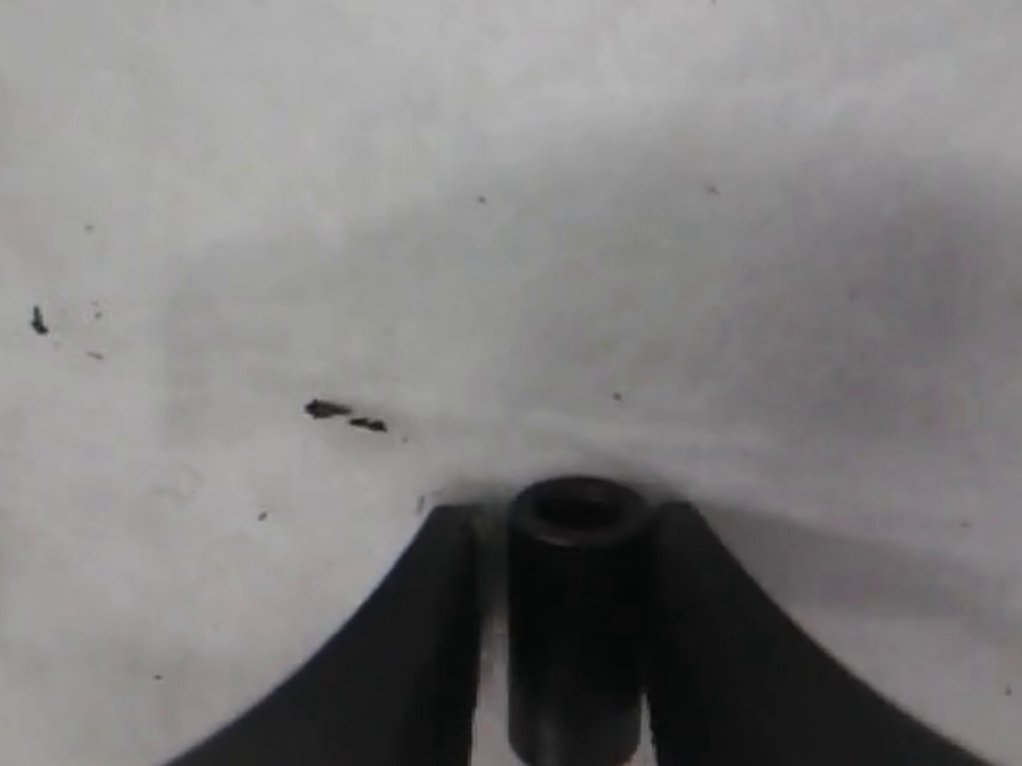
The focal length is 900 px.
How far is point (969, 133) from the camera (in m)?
0.108
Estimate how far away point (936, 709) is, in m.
0.132
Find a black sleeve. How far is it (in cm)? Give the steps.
Location: (577, 636)
Endpoints: (509, 622), (641, 633)
Span in pixels = √((641 − 509)² + (633 − 622)²) = 132 px
Physical span ≈ 1.7 cm
Depth = focal length × physical span ÷ span in pixels = 900 × 1.7 ÷ 132 = 11.6 cm
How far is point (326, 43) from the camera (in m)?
0.107
